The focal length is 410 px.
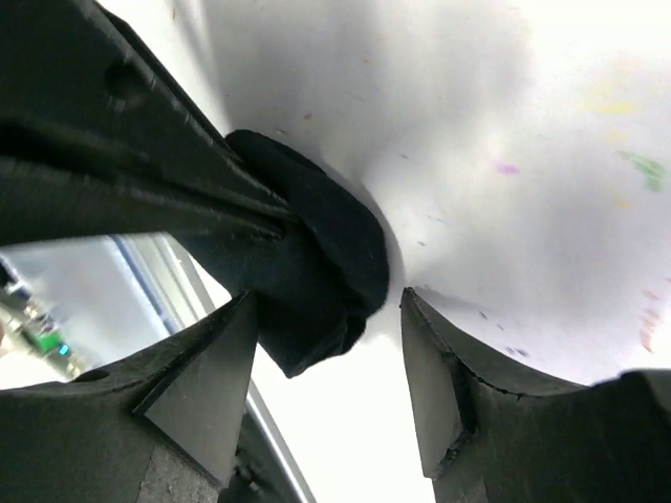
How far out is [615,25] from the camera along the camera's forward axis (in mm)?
78

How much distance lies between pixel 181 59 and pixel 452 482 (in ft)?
0.533

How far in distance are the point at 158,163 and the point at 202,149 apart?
1.1cm

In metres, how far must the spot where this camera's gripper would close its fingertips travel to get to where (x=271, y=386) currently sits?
0.143

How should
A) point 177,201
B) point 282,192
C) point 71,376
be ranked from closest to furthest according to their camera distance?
point 177,201 < point 282,192 < point 71,376

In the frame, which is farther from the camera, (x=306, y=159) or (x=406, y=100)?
(x=306, y=159)

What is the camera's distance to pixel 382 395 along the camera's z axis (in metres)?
0.195

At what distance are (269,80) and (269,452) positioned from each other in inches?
11.64

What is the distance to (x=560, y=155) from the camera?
0.315 ft

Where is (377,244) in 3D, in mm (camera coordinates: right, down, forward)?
(11, -2, 140)

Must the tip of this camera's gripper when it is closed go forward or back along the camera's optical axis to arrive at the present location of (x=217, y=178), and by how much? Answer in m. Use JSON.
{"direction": "back", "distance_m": 0.047}

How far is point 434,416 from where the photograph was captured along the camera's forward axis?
0.094 metres

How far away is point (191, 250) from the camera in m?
0.157

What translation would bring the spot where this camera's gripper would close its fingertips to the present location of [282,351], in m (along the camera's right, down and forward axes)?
(-0.017, 0.019, 0.001)

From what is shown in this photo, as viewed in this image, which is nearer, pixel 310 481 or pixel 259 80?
pixel 259 80

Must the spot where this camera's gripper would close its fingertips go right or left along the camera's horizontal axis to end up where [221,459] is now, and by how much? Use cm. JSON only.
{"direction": "left", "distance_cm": 2.6}

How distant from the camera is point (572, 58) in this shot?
0.085 metres

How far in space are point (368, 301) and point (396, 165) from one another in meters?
0.051

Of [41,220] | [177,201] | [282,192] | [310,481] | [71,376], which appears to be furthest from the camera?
[71,376]

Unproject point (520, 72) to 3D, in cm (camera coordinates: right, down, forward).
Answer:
(4.0, -4.0, 9.2)

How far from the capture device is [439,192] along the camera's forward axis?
120 mm

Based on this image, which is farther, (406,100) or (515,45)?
(406,100)

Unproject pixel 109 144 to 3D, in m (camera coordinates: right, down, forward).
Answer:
(-0.042, -0.019, 0.074)

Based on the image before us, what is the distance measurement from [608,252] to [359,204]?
0.072 meters

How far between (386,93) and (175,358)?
0.086m

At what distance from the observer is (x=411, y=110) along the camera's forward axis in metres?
0.112

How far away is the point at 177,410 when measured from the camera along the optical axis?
7.9 centimetres
